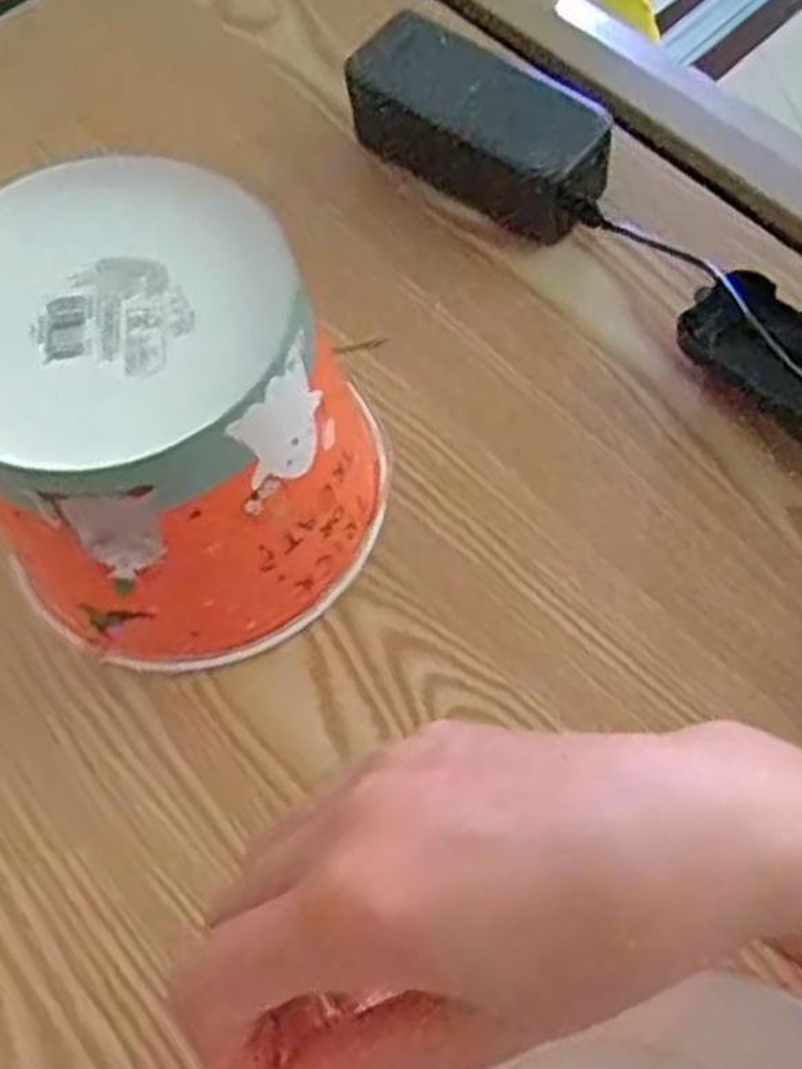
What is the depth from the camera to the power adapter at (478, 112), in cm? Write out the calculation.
Edges: (352, 54), (601, 197)
True span parallel to the image plane ≈ 14.2 cm
Apparent span = √((601 − 352)² + (197 − 54)²) = 287 px
Focal length ≈ 1090 px
Distance from the camera = focal length × true span / apparent span = 1090 × 14.2 / 287 = 53.9 cm
